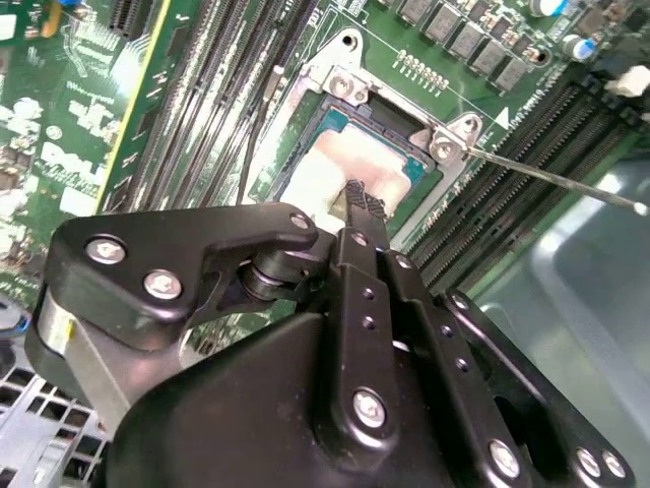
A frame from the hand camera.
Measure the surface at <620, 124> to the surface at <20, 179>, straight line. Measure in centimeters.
Approximately 24.2 cm.

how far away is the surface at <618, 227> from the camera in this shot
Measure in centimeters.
Approximately 15.7 cm.

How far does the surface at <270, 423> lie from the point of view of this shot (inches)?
Approximately 2.3 in.

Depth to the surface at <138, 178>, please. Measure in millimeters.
Approximately 162 mm.

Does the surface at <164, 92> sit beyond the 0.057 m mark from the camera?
Yes.

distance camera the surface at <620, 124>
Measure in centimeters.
Approximately 15.2 cm.

